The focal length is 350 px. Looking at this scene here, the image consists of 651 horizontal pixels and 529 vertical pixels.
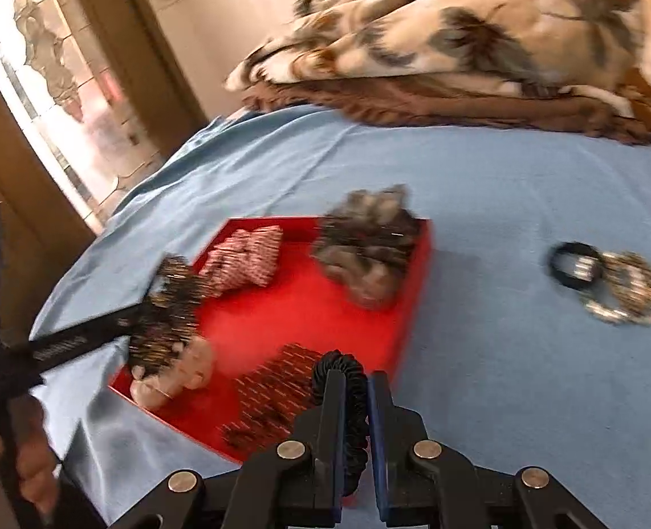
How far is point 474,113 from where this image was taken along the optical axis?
46.5cm

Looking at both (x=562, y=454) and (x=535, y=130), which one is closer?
(x=562, y=454)

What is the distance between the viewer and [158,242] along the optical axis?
1.680 feet

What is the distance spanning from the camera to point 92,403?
11.20 inches

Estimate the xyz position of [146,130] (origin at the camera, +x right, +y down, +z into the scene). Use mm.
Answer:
(-631, -476, 1051)

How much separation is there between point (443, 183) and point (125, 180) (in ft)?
3.482

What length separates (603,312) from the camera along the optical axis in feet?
0.677

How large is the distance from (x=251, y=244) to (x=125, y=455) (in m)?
0.245

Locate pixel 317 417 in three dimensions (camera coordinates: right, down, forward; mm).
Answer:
(-3, 43, 93)

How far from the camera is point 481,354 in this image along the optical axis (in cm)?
22.8

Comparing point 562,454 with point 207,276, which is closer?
point 562,454

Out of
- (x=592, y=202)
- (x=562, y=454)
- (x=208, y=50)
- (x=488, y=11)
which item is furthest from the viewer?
(x=208, y=50)

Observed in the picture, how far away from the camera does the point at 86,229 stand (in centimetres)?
92.5

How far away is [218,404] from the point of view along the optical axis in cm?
26.4

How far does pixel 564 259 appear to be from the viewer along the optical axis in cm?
25.6

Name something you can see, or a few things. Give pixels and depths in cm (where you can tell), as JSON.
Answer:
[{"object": "blue sheet", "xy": [527, 379], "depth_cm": 20.1}, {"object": "folded floral blanket", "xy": [471, 25], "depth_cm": 36.8}, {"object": "black coiled bracelet", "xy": [350, 408]}]

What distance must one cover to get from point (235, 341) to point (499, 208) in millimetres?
292

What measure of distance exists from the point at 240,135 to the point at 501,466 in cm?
70.2
